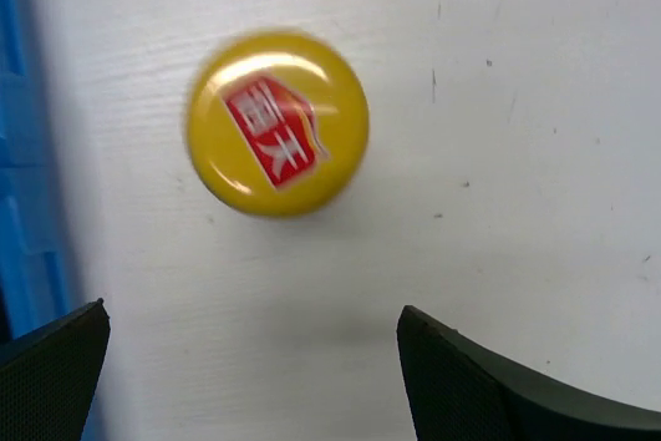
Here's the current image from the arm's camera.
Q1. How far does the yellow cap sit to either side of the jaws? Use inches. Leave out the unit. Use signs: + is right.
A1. +0.3

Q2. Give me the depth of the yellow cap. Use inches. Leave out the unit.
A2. 3.2

